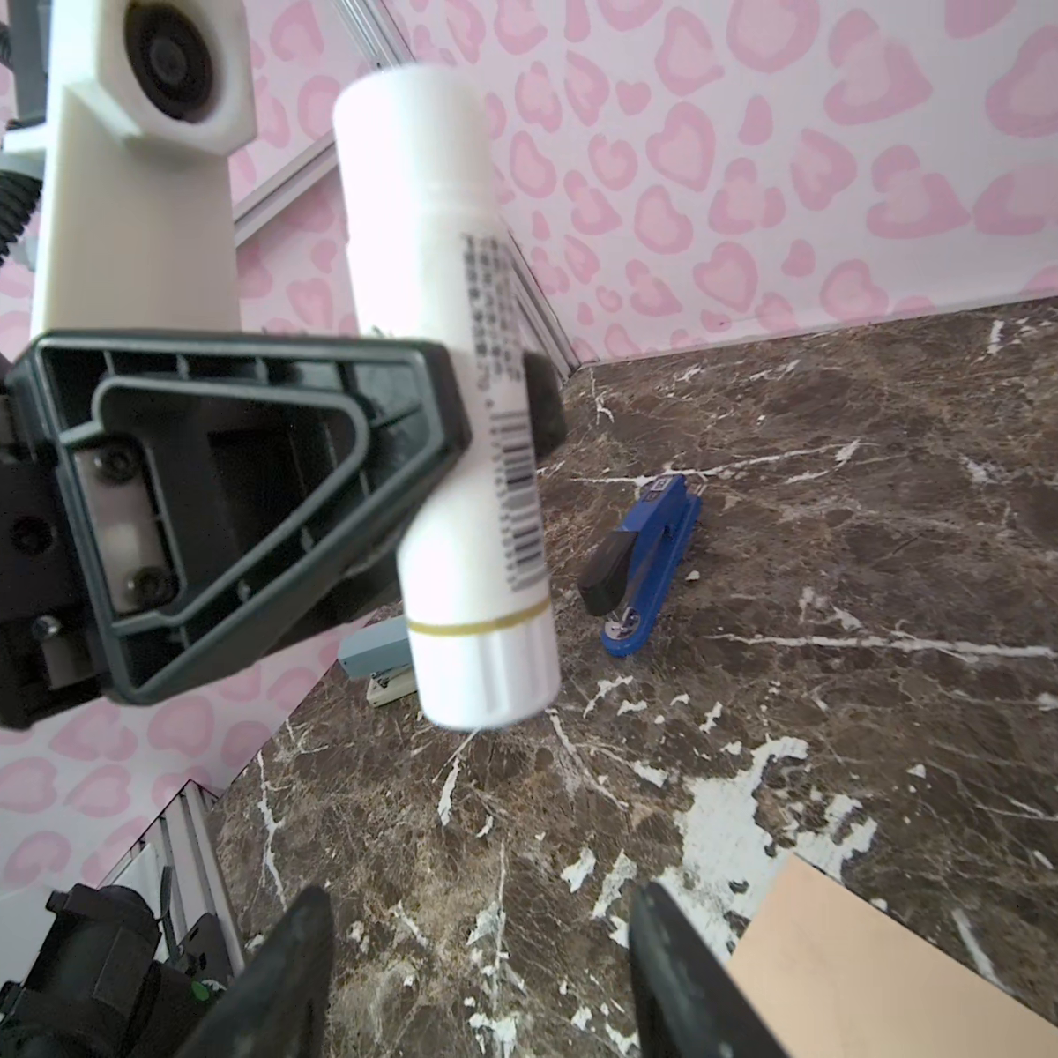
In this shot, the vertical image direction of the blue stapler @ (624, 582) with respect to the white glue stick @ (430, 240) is down.
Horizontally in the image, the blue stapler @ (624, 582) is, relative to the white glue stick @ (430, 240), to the right.
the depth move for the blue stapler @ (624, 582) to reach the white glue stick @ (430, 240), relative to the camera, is closer
